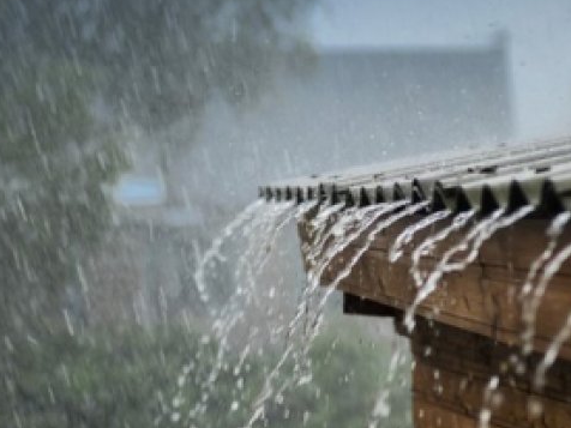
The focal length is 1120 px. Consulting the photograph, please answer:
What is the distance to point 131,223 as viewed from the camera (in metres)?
20.2

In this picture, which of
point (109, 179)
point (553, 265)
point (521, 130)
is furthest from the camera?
point (521, 130)

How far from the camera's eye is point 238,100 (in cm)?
2121

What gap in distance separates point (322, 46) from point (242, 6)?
11.4 m

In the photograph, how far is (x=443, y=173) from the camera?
2.83 metres

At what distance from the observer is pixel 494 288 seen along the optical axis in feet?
7.65

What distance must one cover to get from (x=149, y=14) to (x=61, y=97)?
3652 mm

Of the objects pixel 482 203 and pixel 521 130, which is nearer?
pixel 482 203

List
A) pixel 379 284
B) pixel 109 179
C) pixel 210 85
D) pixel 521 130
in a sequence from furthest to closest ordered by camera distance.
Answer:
pixel 521 130 > pixel 210 85 > pixel 109 179 > pixel 379 284

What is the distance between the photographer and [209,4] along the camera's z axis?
2096 centimetres

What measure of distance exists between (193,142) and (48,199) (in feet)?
13.8

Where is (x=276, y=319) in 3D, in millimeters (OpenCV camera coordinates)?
(-175, 2061, 21806)

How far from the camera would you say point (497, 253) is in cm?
225

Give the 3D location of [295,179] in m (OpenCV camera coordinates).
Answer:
(0.04, -0.15, 4.72)

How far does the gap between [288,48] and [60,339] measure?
24.2 ft

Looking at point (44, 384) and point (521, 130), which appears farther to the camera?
point (521, 130)

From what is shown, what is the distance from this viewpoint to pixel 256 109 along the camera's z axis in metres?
21.7

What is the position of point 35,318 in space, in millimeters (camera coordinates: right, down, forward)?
(-4021, 1678, 18005)

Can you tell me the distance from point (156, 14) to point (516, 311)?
18.8 meters

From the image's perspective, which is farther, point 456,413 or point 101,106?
point 101,106

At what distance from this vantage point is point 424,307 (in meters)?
2.86

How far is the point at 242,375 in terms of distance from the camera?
1979 centimetres

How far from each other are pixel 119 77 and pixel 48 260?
3.88m
